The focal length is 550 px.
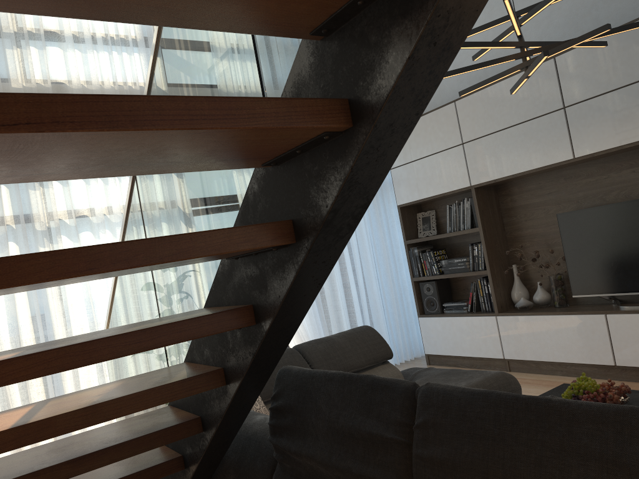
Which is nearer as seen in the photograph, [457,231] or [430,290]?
[457,231]

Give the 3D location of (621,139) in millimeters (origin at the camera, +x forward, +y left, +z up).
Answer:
(3853, -2105, 697)

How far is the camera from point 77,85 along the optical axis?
4.48 metres

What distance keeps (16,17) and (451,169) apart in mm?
3836

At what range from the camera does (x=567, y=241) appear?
450 cm

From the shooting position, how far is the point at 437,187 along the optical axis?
5302 millimetres

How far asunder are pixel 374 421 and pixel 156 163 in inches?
30.4

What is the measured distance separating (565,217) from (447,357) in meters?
1.85

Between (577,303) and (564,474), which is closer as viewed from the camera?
(564,474)

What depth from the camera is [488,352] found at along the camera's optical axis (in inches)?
199

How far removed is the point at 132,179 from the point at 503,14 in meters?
3.98

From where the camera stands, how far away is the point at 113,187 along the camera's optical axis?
4.52m

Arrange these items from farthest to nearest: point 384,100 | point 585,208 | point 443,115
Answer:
1. point 443,115
2. point 585,208
3. point 384,100

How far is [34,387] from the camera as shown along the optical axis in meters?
4.16

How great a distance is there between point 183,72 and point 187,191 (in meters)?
0.36

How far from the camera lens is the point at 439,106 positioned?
560cm

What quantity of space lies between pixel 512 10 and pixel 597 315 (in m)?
2.70

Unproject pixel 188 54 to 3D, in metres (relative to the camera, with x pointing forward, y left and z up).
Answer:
(1.59, 0.38, 0.53)

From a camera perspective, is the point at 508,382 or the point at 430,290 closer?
the point at 508,382

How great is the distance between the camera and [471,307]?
5.29 meters

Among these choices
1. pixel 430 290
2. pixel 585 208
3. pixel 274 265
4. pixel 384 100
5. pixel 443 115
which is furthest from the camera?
pixel 430 290

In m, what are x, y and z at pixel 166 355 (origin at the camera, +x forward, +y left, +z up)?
(2.12, 0.58, -0.45)

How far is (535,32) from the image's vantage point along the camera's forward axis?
465 cm
